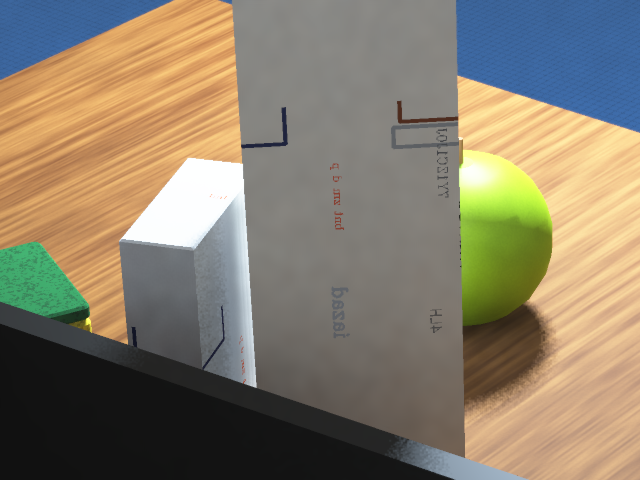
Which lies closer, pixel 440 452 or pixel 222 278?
pixel 440 452

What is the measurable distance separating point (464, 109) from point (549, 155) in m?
0.06

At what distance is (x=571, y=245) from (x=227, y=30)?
277 mm

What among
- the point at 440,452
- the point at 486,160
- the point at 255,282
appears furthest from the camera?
the point at 486,160

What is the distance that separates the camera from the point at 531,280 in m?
1.00

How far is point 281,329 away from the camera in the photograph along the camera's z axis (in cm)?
89.0

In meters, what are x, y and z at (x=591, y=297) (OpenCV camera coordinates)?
(0.107, 0.023, 1.038)

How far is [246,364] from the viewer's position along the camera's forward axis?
971 millimetres

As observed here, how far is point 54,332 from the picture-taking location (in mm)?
881

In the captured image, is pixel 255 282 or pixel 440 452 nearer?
pixel 440 452

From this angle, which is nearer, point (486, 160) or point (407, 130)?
point (407, 130)

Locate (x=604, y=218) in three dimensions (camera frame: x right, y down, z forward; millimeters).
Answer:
(119, -9, 1096)

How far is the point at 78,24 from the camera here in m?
3.02

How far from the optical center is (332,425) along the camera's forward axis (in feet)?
2.70

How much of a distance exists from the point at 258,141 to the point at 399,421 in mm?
118

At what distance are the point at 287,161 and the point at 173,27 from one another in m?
0.44

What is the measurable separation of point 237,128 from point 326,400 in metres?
0.31

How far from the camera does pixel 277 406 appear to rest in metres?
0.83

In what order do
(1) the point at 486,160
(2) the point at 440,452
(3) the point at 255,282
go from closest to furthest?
(2) the point at 440,452 → (3) the point at 255,282 → (1) the point at 486,160

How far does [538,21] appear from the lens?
2.97 m

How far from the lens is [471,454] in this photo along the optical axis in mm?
942

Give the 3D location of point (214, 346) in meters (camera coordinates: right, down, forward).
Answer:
(-0.038, 0.038, 0.936)

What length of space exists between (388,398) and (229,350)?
75 millimetres
